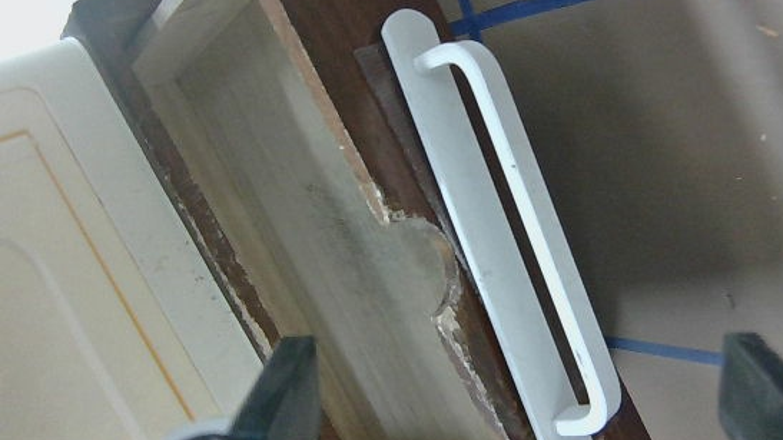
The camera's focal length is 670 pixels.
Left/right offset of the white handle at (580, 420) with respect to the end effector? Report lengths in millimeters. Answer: About 31mm to the right, I think.
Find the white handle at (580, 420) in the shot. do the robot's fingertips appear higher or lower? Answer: In the shot, the robot's fingertips appear higher than the white handle at (580, 420).
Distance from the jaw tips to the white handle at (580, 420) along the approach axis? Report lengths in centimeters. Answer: It's 9.4cm.
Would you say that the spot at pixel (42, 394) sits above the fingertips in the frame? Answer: No.
